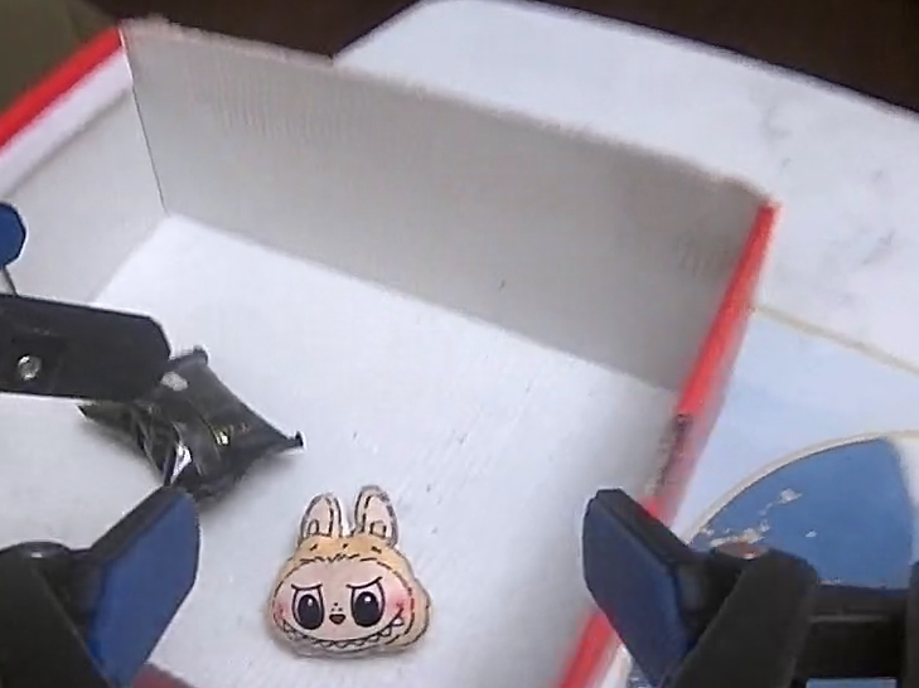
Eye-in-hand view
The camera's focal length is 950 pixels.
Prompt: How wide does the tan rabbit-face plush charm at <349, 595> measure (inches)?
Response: Approx. 1.8 in.

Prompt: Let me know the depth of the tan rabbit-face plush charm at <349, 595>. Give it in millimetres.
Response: Approx. 292 mm.

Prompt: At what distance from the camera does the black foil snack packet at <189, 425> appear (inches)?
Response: Approx. 13.2 in.

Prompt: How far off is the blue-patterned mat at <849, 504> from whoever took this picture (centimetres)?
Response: Approx. 33.0 cm.

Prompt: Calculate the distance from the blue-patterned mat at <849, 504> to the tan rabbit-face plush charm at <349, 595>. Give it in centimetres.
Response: Approx. 19.5 cm.

